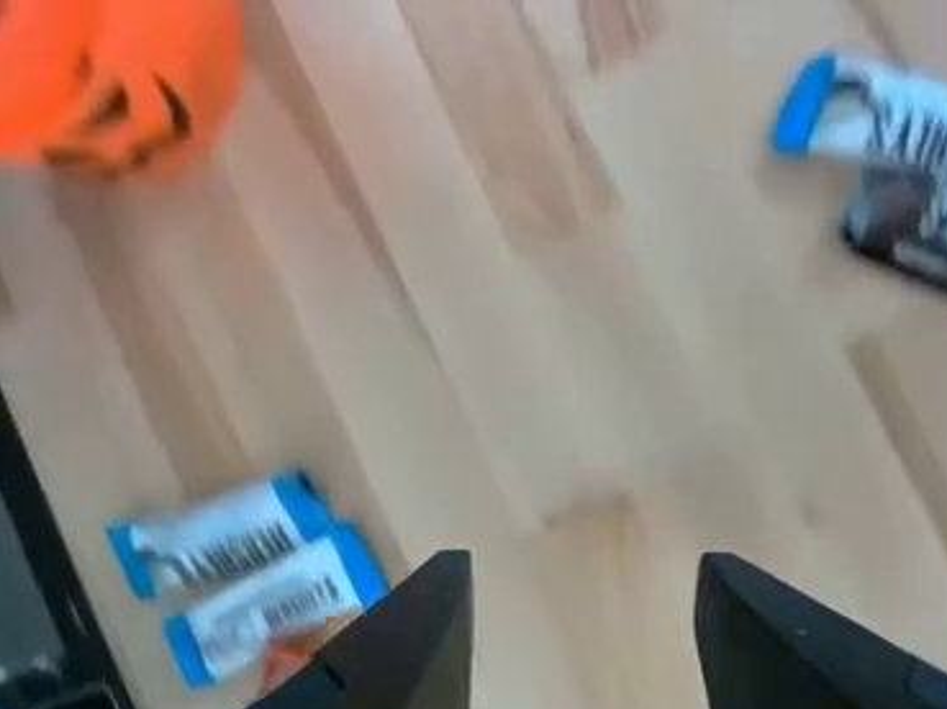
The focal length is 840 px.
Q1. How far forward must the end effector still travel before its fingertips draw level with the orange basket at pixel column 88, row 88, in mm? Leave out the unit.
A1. 186

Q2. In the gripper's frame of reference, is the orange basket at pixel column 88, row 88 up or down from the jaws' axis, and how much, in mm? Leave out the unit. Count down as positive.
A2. -73

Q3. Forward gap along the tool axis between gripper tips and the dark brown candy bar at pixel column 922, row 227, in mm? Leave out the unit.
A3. 180

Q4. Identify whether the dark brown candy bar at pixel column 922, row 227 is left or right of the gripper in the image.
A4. right

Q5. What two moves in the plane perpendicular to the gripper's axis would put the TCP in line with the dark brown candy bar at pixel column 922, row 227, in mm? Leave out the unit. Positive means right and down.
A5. [116, -31]

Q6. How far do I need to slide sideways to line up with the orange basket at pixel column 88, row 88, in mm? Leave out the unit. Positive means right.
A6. -147

